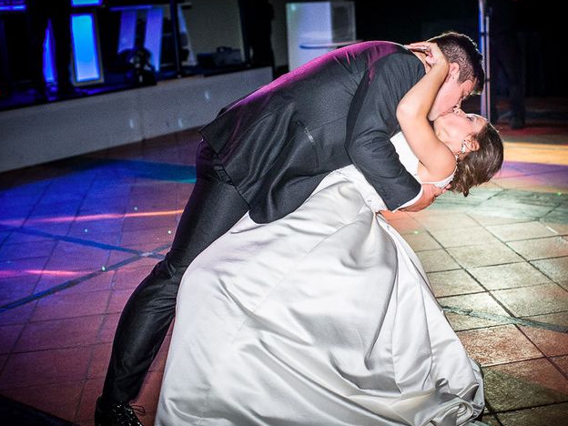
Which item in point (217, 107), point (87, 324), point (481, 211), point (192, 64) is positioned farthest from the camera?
point (192, 64)

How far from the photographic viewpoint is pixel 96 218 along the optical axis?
571cm

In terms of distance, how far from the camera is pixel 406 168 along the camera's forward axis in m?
2.56

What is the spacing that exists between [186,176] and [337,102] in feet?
15.4

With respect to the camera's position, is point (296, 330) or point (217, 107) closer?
point (296, 330)

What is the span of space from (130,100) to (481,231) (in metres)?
5.71

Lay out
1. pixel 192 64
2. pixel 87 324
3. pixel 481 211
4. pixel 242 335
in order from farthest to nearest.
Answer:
pixel 192 64
pixel 481 211
pixel 87 324
pixel 242 335

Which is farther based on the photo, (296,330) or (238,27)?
(238,27)

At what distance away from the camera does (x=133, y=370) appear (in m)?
2.50

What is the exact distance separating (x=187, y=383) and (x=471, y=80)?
1.44 meters

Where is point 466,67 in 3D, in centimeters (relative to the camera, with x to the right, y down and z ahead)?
(64, -51, 249)

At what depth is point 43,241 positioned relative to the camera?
17.0 ft

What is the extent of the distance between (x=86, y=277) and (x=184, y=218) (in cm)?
208

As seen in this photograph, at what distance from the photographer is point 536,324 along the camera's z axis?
130 inches

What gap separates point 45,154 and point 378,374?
6.69m

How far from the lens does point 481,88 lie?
8.51ft

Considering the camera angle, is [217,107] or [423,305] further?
[217,107]

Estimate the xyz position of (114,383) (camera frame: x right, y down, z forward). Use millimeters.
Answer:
(-596, 599, 2496)

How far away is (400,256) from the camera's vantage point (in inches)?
102

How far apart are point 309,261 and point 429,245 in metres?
2.31

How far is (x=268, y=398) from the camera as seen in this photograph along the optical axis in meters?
2.33

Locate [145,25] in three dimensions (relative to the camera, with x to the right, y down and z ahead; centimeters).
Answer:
(-232, -314, 1188)

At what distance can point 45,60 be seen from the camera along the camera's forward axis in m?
9.99
